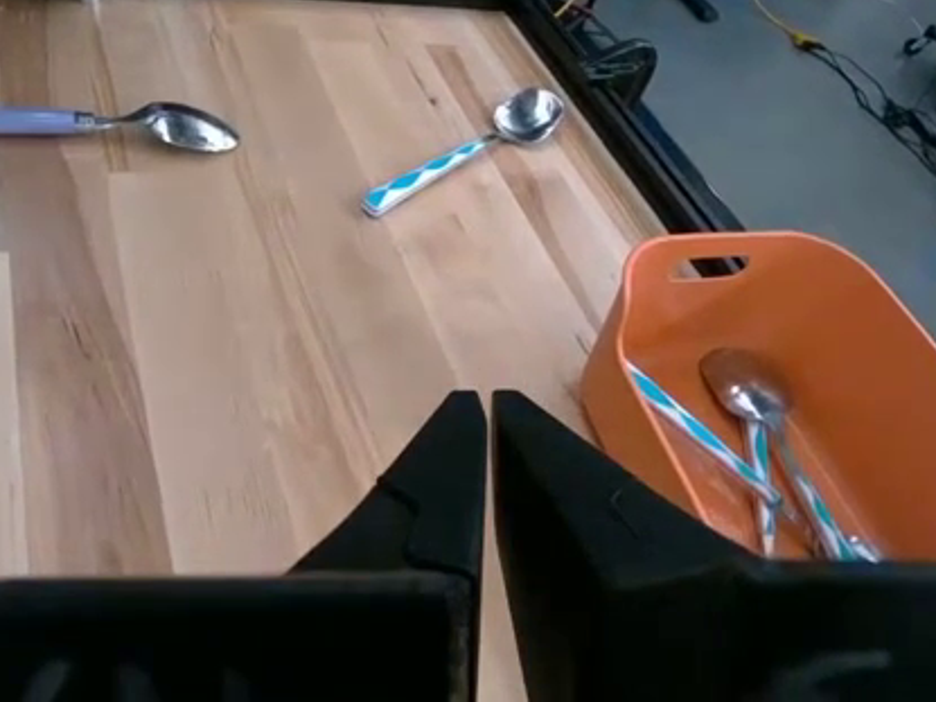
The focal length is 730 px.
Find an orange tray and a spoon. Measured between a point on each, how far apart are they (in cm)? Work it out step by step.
Orange tray: pixel (934, 486), depth ~ 31.8 cm
Spoon: pixel (528, 113), depth ~ 47.5 cm
Difference across the image ~ 25.5 cm
Depth difference = 47.5 - 31.8 = 15.7 cm
Total distance = sqrt(difference across the image**2 + depth difference**2) = sqrt(25.5**2 + 15.7**2) = 29.9 cm
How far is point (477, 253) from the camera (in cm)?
39.6
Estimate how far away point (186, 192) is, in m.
0.366
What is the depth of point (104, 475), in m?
0.266
